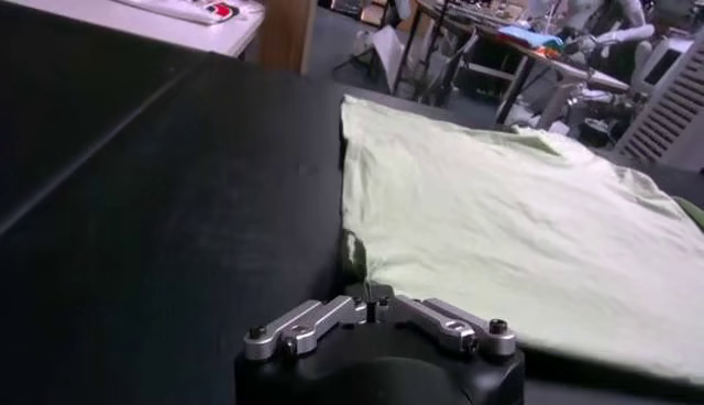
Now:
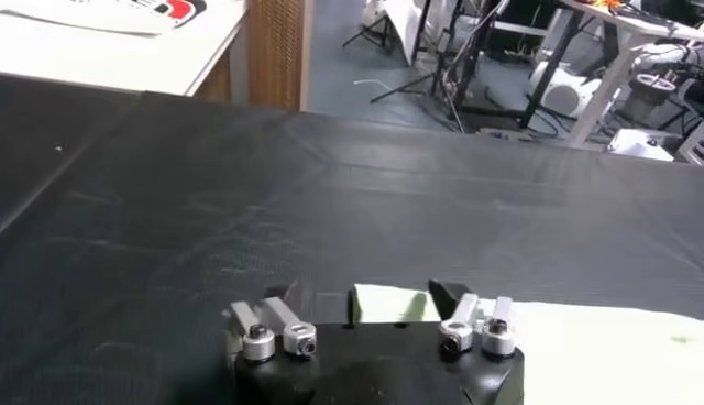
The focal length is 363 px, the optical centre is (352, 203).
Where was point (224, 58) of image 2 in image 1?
[244, 54]
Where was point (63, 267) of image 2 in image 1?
[189, 112]
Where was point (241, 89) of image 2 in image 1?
hidden
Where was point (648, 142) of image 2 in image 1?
hidden
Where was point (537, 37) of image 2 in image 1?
[505, 81]
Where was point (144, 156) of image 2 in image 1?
[217, 80]
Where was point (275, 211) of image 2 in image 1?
[291, 112]
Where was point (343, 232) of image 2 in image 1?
[327, 124]
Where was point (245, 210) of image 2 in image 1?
[275, 109]
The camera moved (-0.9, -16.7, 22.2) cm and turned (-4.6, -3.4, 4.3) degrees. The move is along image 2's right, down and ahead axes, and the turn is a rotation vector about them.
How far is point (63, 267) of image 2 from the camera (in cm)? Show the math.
Same point in image 1: (189, 112)
Lens distortion: small
With the camera's turn undone = (189, 112) rotated by (4.6, 3.4, -4.3) degrees = (204, 95)
Disparity in y = 95 - 267 = -172 px
Pixels from centre = 95 - 203 = -108 px
Depth = (focal length * move down - pixels from centre * move ahead) / disparity = (363 * (-16.7) - (-108) * 22.2) / (-172) = (-6062.1 - (-2397.6)) / (-172) = -3664.5 / (-172) = 21.3 cm
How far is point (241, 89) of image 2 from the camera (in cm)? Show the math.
Same point in image 1: hidden, so can't triangulate
Depth ~ 93.1 cm
